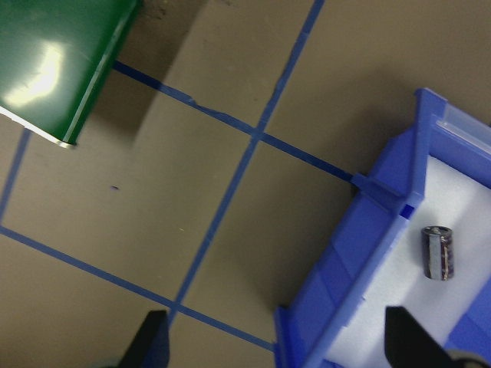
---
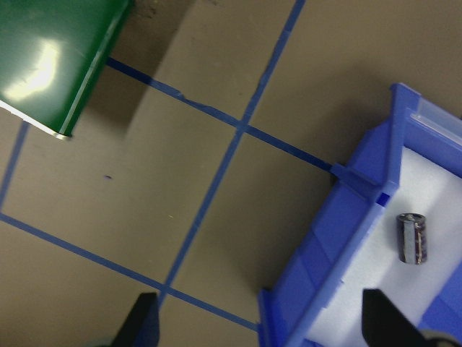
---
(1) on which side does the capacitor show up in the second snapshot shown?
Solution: right
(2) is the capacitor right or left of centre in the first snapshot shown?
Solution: right
